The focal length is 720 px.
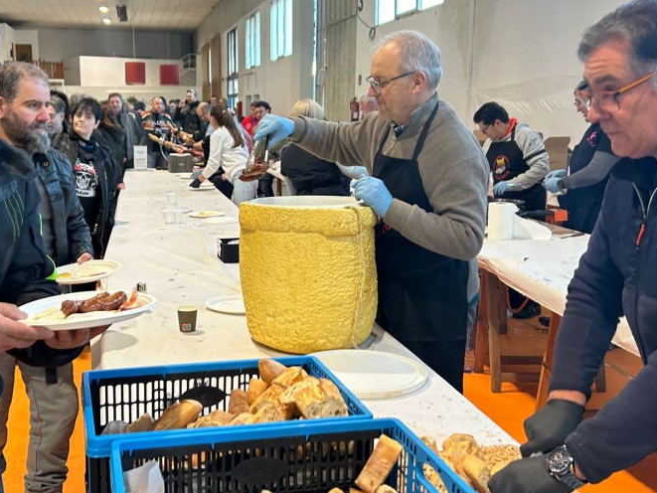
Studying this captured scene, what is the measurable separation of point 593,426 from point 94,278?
4.99 ft

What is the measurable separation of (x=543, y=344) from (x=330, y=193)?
5.48ft

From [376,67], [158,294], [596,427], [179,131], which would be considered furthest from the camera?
[179,131]

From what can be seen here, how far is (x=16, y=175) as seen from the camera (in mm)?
1467

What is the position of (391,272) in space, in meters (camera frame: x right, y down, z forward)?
(0.19, 0.08, 2.31)

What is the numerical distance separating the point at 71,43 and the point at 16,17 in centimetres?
326

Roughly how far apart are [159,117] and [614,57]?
12002 mm

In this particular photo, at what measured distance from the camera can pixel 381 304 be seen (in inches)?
92.2

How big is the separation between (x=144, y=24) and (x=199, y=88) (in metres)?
2.94

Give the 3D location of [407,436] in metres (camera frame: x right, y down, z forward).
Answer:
(0.11, 0.28, 1.06)

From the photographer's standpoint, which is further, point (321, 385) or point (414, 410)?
point (414, 410)

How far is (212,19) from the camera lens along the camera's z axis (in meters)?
21.9

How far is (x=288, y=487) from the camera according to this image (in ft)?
3.64

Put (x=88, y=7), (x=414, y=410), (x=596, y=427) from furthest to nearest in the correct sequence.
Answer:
1. (x=88, y=7)
2. (x=414, y=410)
3. (x=596, y=427)

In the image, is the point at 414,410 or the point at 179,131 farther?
the point at 179,131

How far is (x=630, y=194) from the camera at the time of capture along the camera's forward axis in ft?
4.99

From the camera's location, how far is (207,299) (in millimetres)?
2560

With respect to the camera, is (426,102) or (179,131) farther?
(179,131)

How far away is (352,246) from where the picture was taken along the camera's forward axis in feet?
5.93

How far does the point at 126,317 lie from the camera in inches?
55.2

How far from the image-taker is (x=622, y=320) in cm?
280

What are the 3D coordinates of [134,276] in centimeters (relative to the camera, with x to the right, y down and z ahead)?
(-82, 13, 296)

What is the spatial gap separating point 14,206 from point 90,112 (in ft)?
12.2
